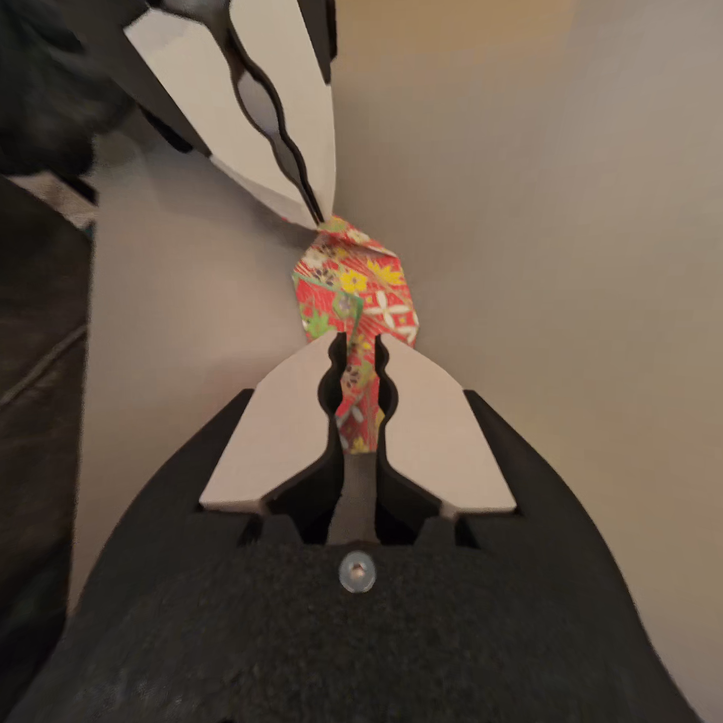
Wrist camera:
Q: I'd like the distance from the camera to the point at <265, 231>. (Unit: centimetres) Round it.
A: 20 centimetres.
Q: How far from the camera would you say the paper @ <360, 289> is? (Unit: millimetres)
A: 184 millimetres.
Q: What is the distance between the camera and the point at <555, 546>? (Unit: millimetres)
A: 57 millimetres.
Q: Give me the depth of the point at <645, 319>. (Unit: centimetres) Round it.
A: 16 centimetres.
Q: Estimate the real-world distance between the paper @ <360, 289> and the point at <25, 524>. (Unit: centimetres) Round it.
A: 25 centimetres.
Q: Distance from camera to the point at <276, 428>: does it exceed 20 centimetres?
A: No.
